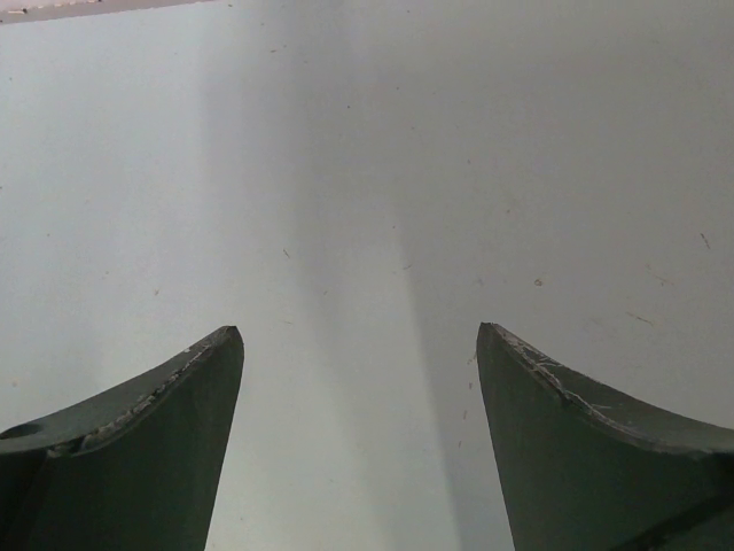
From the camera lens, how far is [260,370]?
265 mm

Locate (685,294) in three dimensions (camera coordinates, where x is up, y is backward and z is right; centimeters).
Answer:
(-1.1, -27.7, 18.0)

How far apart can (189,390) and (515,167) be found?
0.259 metres

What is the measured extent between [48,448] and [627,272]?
293 mm

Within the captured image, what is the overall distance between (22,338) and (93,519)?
0.256 m

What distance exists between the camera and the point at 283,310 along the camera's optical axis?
10.92 inches

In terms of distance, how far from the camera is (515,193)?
30.2 centimetres

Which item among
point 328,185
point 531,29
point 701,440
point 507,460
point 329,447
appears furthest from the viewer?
point 531,29

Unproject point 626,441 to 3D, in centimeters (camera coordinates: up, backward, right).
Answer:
(-2.2, -6.5, 3.5)

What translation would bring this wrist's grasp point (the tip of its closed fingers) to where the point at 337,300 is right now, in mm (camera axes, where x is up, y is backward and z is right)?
(5, -130, -14)

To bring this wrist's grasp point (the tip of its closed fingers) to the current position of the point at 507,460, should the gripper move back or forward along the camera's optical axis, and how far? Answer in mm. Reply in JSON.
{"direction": "back", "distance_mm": 29}

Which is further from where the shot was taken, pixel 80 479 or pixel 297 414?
pixel 297 414

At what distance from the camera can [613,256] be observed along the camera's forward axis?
0.286 metres

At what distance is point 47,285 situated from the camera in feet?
0.933

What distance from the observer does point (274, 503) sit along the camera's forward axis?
0.793 feet

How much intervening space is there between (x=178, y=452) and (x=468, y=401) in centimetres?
18.6

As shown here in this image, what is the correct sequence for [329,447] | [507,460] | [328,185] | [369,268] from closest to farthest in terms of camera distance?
1. [507,460]
2. [329,447]
3. [369,268]
4. [328,185]

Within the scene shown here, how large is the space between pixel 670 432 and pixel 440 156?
0.862 feet

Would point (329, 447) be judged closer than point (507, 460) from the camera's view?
No

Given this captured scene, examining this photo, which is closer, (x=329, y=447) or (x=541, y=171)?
(x=329, y=447)

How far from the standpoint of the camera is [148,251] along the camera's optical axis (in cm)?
29.1

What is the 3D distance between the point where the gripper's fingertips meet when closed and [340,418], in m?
0.121

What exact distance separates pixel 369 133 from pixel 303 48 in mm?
87

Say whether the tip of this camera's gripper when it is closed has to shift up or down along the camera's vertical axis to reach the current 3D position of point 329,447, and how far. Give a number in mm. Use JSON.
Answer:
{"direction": "down", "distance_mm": 68}

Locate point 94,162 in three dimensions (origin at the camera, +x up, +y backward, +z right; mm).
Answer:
(73, -314, -175)

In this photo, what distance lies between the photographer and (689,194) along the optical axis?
300mm

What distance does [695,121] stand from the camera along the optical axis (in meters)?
0.320
